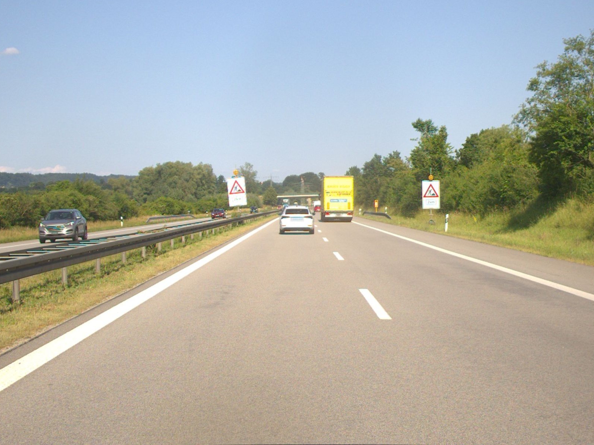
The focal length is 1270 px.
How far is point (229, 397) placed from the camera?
989 cm

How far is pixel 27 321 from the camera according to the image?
15.7 m

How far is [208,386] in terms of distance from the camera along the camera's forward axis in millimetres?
10543

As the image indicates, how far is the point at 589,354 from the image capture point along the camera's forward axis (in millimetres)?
12721

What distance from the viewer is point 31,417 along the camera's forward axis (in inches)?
355

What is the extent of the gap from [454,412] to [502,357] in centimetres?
344

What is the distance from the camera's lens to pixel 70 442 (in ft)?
26.4

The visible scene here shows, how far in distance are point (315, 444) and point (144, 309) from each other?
393 inches

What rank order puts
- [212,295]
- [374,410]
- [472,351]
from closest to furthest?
[374,410] < [472,351] < [212,295]

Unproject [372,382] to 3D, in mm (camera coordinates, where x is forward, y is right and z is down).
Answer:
(10880, 647, 1357)

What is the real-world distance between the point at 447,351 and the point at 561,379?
6.80ft

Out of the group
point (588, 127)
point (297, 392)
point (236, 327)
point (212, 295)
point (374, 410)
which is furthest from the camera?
point (588, 127)

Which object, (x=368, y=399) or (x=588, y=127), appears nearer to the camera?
(x=368, y=399)

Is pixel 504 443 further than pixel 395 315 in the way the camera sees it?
No

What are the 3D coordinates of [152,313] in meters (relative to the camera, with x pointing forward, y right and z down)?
(17.11, -1.94, 1.22)

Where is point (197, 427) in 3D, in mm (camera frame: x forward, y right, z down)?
(8689, -676, 1392)

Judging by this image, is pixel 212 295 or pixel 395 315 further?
pixel 212 295

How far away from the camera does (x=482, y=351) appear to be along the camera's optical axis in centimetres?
1303

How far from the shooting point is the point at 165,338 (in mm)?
14111

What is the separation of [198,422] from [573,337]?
677 cm

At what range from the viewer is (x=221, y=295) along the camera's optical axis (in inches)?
810

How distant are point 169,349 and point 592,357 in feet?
14.0

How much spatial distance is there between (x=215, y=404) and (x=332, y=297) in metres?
10.5
